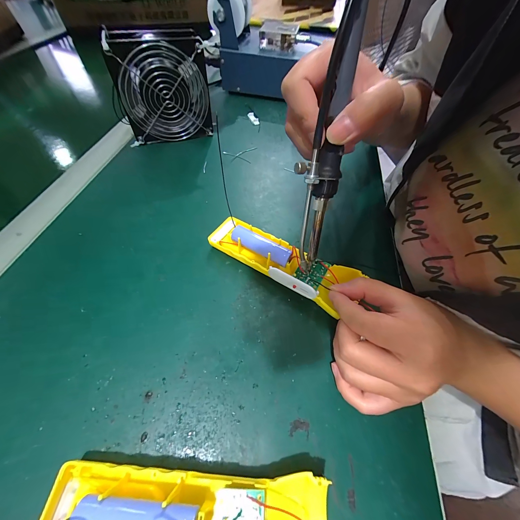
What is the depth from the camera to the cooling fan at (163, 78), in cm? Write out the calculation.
Opposite edges: (156, 28), (156, 141)
Real size parallel to the image plane ≈ 16.2 cm
Size in pixels = 141 − 28 = 113 px
Focal length ≈ 230 px
Depth = focal length × real size / size in pixels = 230 × 16.2 / 113 = 33.0 cm
